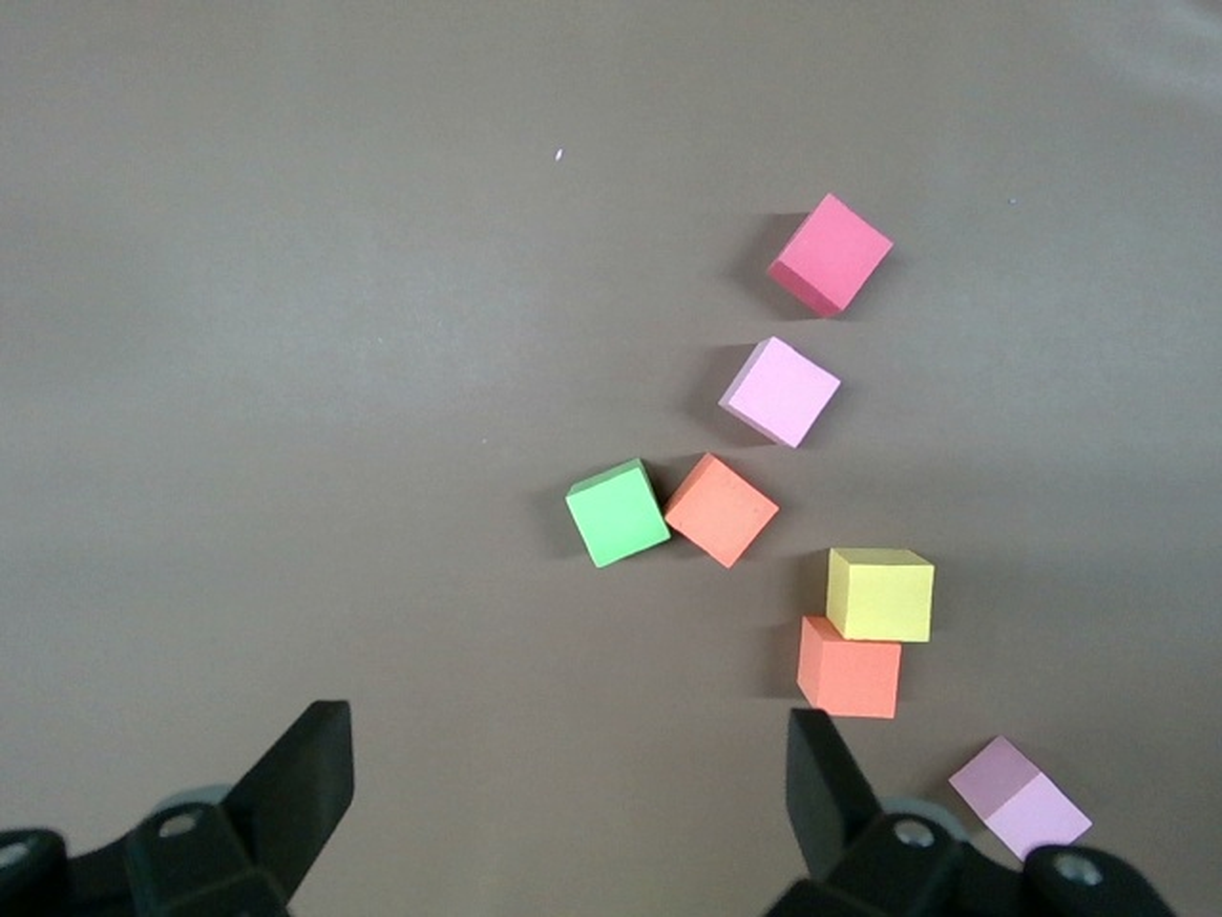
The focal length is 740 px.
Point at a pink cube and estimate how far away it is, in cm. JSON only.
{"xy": [1007, 791], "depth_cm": 57.2}
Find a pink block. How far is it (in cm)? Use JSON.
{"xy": [833, 253], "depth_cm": 53.1}
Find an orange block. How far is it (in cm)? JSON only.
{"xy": [715, 507], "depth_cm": 55.2}
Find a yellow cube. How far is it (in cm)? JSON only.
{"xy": [881, 587], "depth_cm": 55.3}
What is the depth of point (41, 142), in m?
0.59
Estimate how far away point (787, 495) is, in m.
0.61
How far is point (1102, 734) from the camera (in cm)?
62.4
